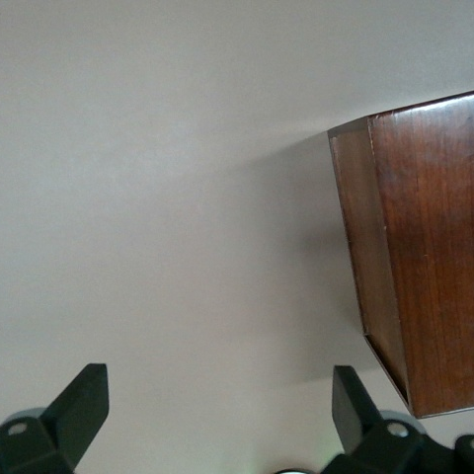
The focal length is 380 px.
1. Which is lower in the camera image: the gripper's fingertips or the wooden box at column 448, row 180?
The gripper's fingertips
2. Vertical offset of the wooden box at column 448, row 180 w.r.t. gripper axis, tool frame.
Up 10.4 cm
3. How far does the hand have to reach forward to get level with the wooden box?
22.4 cm
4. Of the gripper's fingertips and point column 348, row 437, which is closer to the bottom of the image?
Point column 348, row 437
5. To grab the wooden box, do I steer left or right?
Right
